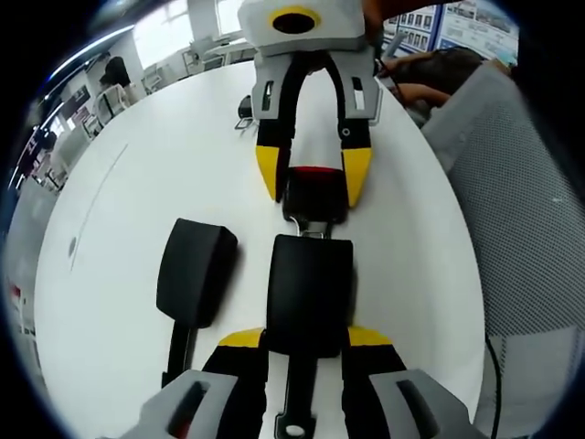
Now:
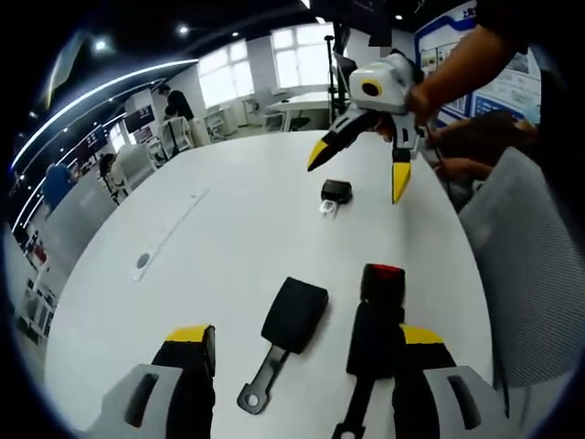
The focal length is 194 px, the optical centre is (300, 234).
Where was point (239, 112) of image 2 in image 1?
[179, 66]
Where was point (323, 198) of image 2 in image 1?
[241, 117]
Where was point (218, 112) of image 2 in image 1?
[155, 70]
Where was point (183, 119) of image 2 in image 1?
[118, 86]
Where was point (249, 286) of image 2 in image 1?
[152, 242]
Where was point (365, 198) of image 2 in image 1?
hidden
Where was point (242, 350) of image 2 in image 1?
[154, 329]
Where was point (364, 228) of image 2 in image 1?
hidden
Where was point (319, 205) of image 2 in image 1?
[237, 125]
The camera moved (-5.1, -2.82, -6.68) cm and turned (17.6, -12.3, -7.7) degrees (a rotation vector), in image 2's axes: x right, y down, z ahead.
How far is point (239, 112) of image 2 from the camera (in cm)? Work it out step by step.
In image 1: (179, 66)
Lens distortion: too large to triangulate
Estimated depth ≈ 380.6 cm
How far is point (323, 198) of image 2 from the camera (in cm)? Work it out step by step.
In image 1: (241, 117)
Lens distortion: too large to triangulate
Estimated depth ≈ 33.9 cm
